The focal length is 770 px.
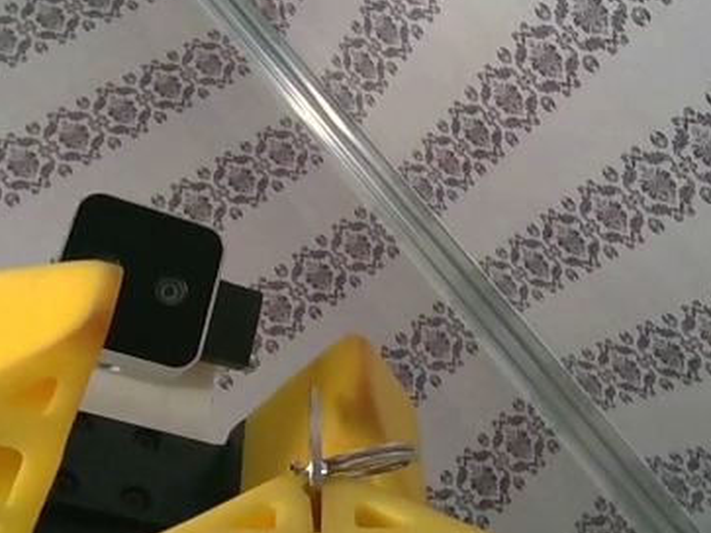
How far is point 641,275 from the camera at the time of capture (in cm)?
70.1

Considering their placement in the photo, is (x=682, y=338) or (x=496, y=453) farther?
(x=496, y=453)

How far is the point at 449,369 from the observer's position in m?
0.841

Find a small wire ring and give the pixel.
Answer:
(359, 459)

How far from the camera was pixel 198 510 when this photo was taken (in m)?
0.177

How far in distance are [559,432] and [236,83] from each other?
0.527 m

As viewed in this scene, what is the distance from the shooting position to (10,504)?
11.0 centimetres

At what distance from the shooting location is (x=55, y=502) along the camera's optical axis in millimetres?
162

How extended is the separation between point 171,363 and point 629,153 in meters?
0.525

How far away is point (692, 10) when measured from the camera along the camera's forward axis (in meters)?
0.532

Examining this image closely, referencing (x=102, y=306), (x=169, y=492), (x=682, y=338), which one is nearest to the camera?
(x=102, y=306)

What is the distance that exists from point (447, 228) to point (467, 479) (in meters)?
0.266

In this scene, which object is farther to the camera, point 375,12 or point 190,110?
point 190,110

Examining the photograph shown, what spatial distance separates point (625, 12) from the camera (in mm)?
568

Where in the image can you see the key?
[318, 426]

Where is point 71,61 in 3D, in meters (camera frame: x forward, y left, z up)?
(0.807, 0.308, 0.222)

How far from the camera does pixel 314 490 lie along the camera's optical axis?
0.284ft

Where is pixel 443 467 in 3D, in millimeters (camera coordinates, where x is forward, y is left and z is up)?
(802, -88, -203)

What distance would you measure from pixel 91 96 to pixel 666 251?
587 millimetres
